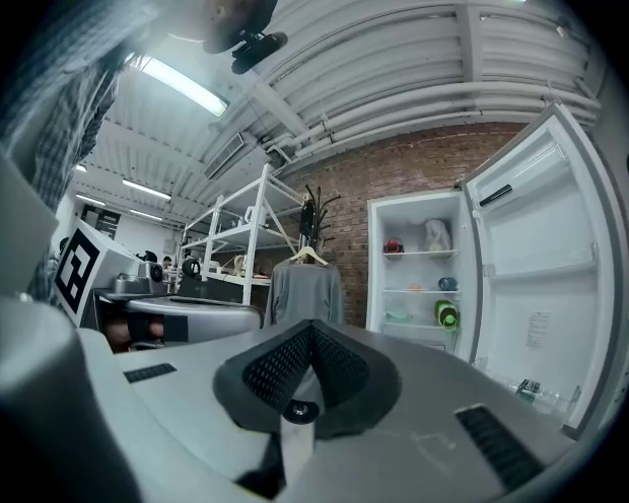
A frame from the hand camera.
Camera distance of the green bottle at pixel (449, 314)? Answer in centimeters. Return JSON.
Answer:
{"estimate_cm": 53.9}
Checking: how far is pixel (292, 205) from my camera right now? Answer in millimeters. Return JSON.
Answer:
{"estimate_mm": 1722}
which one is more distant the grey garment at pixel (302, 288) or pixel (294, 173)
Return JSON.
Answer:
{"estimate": "pixel (294, 173)"}
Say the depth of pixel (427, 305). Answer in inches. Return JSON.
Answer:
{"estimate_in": 32.7}
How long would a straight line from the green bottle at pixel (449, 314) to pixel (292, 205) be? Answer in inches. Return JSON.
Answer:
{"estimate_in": 66.4}
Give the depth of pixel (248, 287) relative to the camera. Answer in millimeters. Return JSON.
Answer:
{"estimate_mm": 1021}
